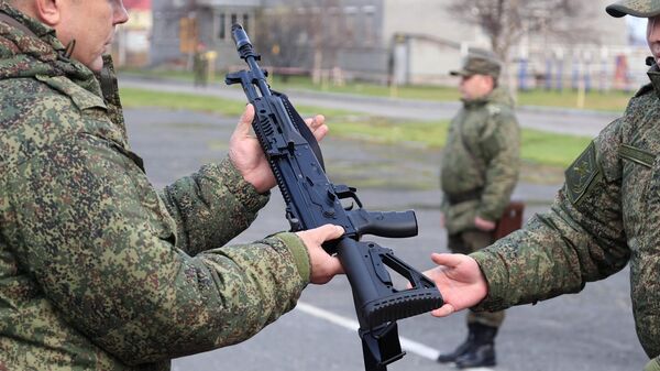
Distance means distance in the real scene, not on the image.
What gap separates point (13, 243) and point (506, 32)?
33.5 metres

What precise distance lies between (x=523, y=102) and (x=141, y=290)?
32602 millimetres

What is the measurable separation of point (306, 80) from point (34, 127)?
4354 centimetres

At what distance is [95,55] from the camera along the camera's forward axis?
2.63 meters

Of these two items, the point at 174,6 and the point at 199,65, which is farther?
the point at 174,6

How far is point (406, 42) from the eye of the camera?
150 feet

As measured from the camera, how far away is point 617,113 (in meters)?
28.9

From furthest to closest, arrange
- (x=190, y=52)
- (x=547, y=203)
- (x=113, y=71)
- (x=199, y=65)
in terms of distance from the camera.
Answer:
(x=190, y=52)
(x=199, y=65)
(x=547, y=203)
(x=113, y=71)

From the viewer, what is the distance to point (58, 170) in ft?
7.55

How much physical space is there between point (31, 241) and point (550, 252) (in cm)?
182

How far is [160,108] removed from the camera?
96.0 ft

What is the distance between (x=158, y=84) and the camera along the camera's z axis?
43.0m

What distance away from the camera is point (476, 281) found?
11.6 feet

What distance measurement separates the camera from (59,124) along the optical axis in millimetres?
2334

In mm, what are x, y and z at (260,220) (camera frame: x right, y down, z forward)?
(-745, 375, 11609)

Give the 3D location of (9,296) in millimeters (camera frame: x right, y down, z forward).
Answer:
(-707, 245, 2400)

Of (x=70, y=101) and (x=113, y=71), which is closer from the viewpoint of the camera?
(x=70, y=101)

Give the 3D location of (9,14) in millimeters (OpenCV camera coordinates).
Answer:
(-719, -382, 2441)

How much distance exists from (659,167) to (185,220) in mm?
1378

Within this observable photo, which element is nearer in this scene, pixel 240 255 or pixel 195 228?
pixel 240 255

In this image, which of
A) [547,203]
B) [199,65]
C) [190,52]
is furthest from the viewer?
[190,52]

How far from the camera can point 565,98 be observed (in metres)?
37.0

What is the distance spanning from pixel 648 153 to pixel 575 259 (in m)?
0.53
